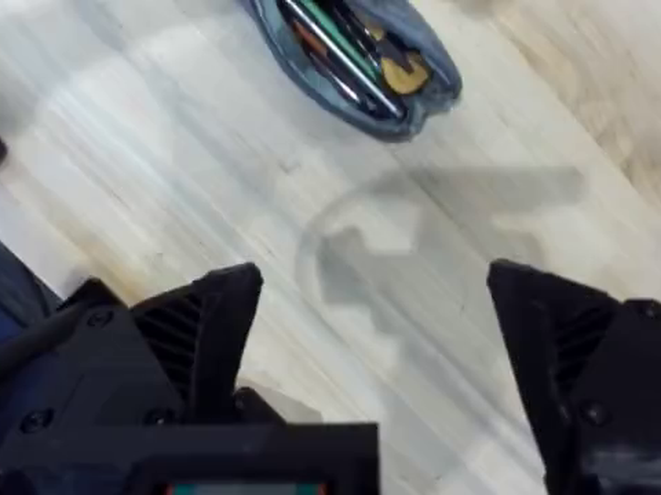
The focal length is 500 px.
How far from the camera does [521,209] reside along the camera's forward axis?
42.7 centimetres

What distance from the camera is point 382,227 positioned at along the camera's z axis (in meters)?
0.444

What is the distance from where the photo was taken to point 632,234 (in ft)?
1.378

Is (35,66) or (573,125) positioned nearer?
(573,125)

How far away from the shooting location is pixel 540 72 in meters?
0.405

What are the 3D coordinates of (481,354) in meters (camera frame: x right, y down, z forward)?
(0.139, 0.098, 0.455)

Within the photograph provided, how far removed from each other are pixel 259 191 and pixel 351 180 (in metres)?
0.082

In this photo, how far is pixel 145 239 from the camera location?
471 mm

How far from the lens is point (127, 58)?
0.443 metres

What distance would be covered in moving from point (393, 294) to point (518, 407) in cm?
16.0

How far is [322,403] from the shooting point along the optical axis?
1.578 feet

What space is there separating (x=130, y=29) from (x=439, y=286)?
1.137ft

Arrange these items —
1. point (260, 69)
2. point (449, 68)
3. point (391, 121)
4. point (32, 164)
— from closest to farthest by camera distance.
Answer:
1. point (449, 68)
2. point (391, 121)
3. point (260, 69)
4. point (32, 164)

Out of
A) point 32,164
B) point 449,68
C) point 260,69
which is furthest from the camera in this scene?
point 32,164

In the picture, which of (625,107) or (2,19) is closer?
(625,107)

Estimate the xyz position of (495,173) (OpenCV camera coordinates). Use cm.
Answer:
(14.2, -6.4, 42.4)

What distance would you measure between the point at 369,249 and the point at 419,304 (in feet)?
0.222

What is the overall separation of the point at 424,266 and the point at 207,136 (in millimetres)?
222

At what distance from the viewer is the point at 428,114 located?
419 millimetres

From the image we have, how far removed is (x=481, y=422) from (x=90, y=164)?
0.428 m

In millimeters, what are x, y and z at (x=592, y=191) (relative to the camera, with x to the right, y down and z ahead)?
(226, -48, 417)

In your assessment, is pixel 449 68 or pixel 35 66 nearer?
pixel 449 68

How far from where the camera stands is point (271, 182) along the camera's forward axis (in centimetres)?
44.8
